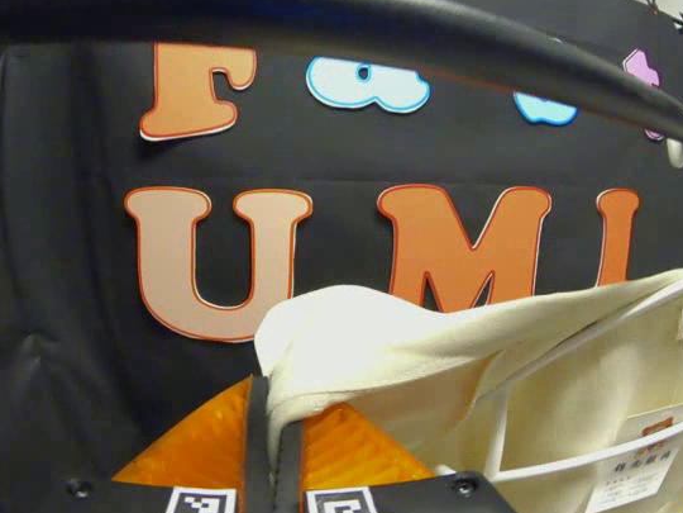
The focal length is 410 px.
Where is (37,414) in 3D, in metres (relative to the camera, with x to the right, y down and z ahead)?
(-0.549, 0.385, 0.561)

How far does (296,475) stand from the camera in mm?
89

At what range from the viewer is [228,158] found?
63.1cm

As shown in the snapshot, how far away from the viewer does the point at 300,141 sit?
0.644 meters

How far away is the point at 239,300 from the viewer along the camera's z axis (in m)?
0.668

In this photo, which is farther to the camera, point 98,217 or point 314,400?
point 98,217

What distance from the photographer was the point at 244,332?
2.235 feet

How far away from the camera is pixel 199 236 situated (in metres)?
0.643

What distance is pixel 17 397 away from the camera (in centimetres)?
52.3

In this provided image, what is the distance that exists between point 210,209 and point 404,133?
0.364 meters

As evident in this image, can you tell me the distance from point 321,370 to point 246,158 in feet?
1.868

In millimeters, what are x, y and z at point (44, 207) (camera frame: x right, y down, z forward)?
(-550, -84, 604)

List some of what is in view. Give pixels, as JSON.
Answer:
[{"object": "cream shirt", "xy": [563, 365]}]

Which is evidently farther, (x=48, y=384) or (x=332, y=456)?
(x=48, y=384)

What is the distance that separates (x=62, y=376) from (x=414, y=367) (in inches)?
31.25

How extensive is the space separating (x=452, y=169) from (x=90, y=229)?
0.676 meters

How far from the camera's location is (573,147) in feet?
2.321

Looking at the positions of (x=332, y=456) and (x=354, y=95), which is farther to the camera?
(x=354, y=95)
